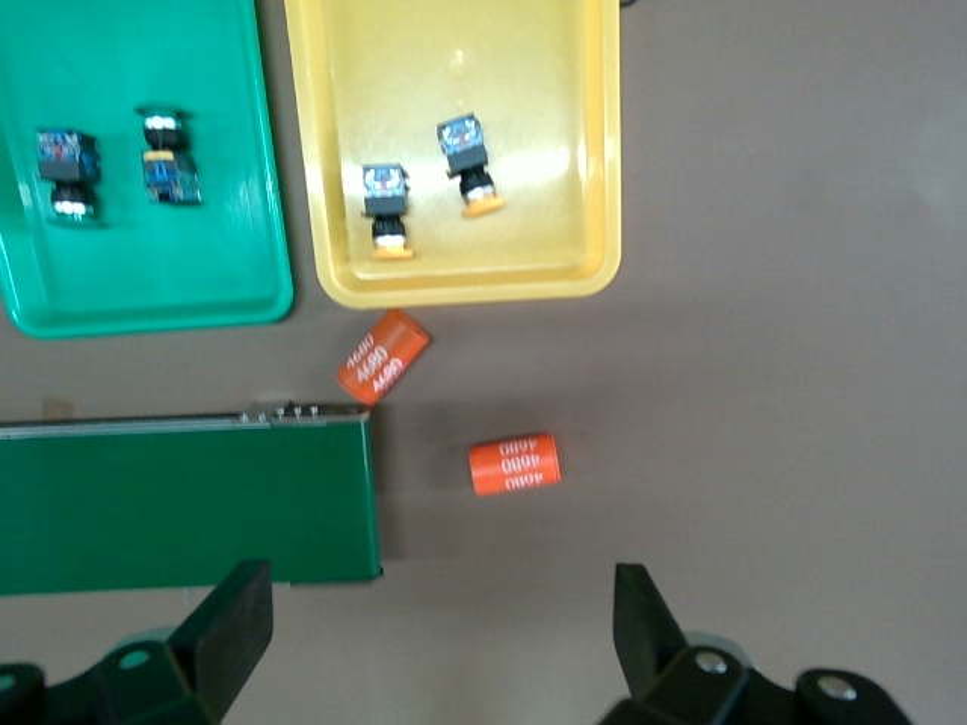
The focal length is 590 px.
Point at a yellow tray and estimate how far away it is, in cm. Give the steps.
Location: (384, 68)
Opposite edges: (304, 154), (618, 151)
Size in pixels = √((618 - 304)² + (154 - 151)²) = 314 px
Actual size ≈ 26.4 cm
Depth = focal length · actual size / size in pixels = 590 · 26.4 / 314 = 49.6 cm
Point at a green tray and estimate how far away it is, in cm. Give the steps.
Location: (112, 505)
Opposite edges: (184, 419), (190, 585)
Size in pixels = √((190 - 184)² + (585 - 419)²) = 166 px
Actual size ≈ 15.2 cm
Depth = focal length · actual size / size in pixels = 590 · 15.2 / 166 = 54.0 cm
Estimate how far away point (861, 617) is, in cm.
61.4
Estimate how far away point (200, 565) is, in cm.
51.6
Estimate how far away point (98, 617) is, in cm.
60.2
